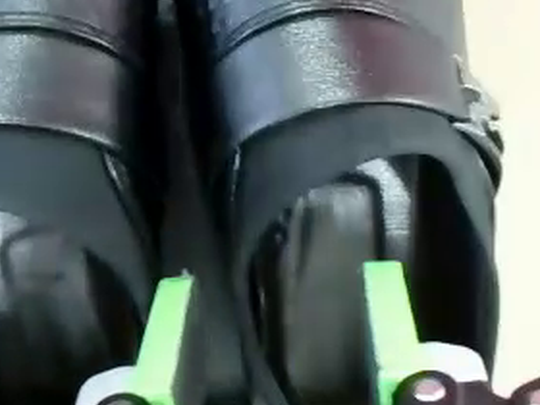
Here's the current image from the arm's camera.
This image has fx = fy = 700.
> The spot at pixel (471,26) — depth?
0.332 meters.
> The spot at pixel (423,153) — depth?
0.141 meters.
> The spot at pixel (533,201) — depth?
0.341 meters.
